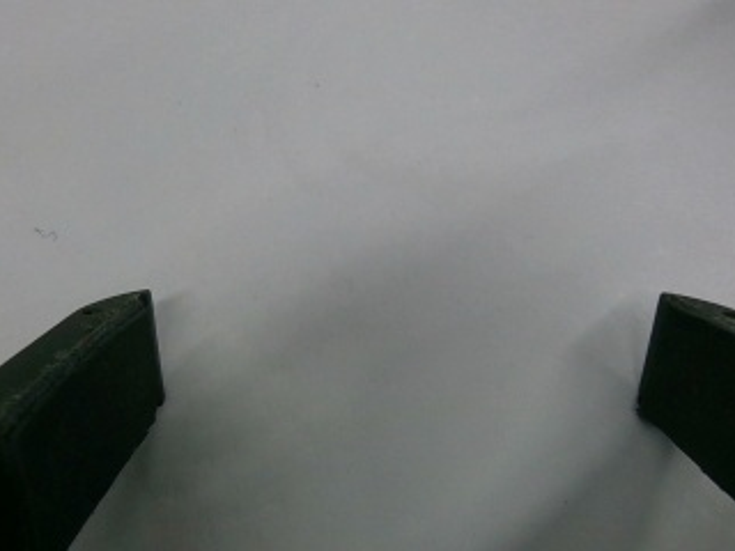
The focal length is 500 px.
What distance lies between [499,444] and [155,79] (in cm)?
12.8

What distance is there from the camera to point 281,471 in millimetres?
94

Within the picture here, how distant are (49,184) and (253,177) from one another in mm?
51

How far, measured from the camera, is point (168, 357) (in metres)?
0.104

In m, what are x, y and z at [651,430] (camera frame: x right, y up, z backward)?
(0.055, -0.030, -0.098)

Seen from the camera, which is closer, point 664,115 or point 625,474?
point 625,474

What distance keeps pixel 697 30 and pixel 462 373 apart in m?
0.127

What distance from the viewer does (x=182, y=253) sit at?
0.372ft

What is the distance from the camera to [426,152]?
4.97 inches

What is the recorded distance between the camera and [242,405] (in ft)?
0.325

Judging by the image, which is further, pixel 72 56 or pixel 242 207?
pixel 72 56

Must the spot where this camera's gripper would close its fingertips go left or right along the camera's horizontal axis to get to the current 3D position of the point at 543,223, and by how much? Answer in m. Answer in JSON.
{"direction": "right", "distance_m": 0.034}

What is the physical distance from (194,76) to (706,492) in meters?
0.151

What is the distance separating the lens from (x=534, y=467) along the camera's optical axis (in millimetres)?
95

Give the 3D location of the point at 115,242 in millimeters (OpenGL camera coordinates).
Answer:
(-59, 8, -114)

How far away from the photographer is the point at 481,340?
0.105 m

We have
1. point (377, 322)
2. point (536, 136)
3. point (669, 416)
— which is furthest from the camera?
point (536, 136)

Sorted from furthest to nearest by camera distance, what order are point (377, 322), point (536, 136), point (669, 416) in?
point (536, 136)
point (377, 322)
point (669, 416)

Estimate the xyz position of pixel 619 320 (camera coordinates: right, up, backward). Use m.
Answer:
(0.054, -0.010, -0.108)

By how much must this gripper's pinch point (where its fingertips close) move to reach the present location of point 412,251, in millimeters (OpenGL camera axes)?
(3, 13, -1)

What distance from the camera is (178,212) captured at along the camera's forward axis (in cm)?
11.8

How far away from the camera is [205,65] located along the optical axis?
0.139 meters

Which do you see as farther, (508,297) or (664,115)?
(664,115)

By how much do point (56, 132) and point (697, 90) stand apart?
0.172 meters

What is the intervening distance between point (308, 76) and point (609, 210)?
0.281 ft

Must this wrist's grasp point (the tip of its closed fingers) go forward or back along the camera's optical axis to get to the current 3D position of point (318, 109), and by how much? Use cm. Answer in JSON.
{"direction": "forward", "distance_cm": 1.8}

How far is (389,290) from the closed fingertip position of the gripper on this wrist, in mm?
6
